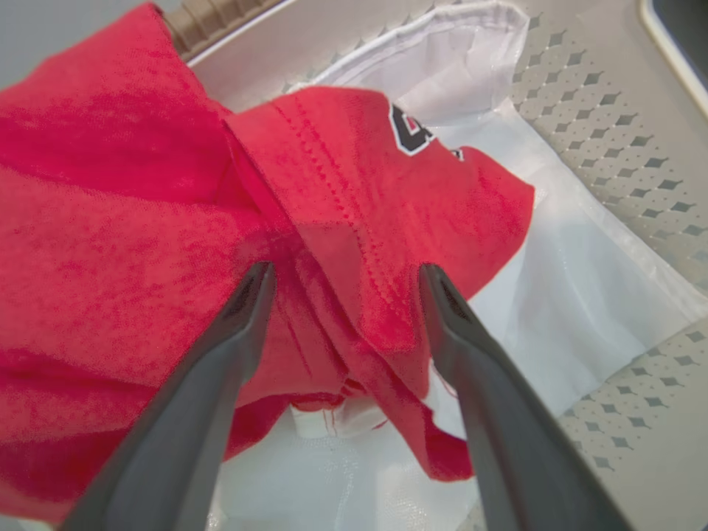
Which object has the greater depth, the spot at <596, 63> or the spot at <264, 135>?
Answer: the spot at <596, 63>
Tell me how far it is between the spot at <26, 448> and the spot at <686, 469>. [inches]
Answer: 8.8 inches
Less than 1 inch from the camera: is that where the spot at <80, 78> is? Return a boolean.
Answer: false
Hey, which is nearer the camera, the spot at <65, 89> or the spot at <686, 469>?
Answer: the spot at <65, 89>
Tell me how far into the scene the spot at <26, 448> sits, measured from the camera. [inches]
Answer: 3.3 inches
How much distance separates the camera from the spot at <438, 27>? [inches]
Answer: 6.4 inches
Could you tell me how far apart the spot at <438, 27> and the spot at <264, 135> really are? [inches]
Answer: 5.0 inches
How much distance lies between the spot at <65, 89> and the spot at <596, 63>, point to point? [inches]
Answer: 8.0 inches
